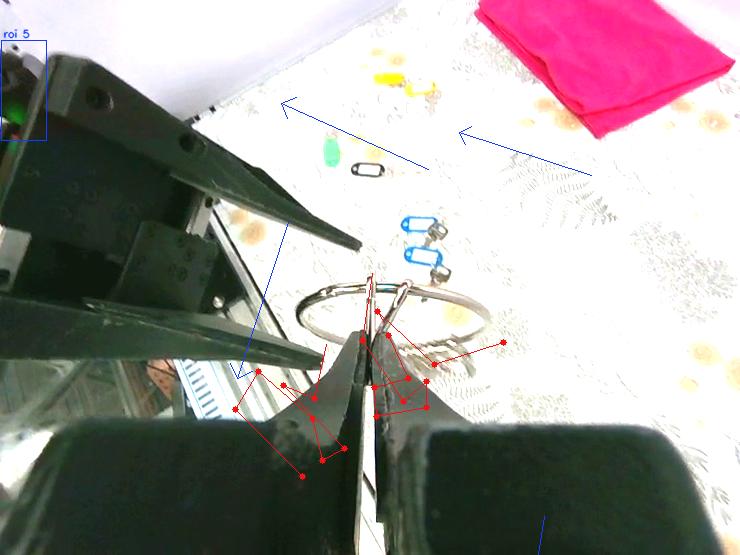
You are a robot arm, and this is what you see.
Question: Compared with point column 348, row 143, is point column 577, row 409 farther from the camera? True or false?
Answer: false

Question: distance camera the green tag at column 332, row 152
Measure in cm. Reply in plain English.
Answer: Somewhere near 64.4 centimeters.

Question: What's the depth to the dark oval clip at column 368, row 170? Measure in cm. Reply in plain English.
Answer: I'd say 61.8 centimeters.

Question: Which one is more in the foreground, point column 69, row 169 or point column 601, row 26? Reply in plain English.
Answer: That would be point column 69, row 169.

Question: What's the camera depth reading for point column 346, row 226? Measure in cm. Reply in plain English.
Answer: I'd say 59.1 centimeters.

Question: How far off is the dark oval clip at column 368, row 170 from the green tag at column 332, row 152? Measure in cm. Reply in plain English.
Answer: Looks like 6.6 centimeters.

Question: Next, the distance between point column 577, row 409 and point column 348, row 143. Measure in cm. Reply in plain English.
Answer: Approximately 45.0 centimeters.

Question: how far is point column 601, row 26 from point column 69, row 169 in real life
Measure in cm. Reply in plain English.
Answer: Roughly 71.7 centimeters.

